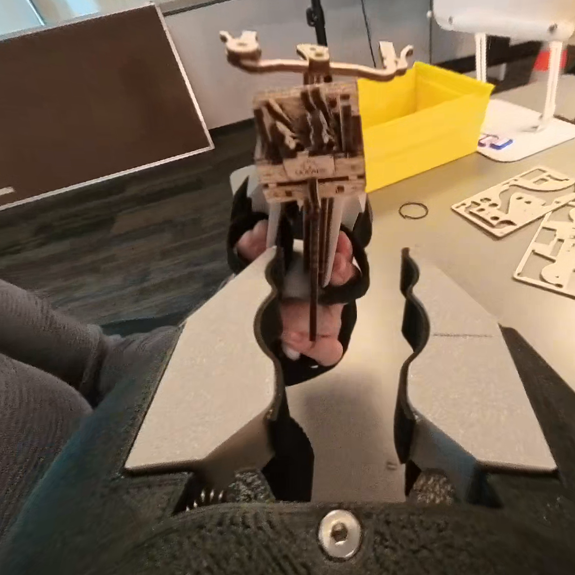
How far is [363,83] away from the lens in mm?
633

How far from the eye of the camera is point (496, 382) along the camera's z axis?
0.235 ft

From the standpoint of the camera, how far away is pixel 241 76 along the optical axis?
2.59 metres

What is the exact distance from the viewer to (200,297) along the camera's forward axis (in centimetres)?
155.9

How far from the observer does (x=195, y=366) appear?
0.284 ft

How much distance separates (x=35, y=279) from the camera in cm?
199.0

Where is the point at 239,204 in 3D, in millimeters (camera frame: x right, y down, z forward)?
(-26, -49, 217)

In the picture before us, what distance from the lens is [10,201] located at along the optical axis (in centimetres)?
273.5

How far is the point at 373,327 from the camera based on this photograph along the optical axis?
369mm

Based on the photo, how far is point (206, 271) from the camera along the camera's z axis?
1.68m

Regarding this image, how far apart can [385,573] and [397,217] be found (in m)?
0.49

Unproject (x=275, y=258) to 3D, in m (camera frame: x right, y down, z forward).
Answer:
(-0.003, -0.010, 0.126)

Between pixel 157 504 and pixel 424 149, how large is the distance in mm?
572

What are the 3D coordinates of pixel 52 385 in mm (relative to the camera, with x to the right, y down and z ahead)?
(-220, 93, 390)
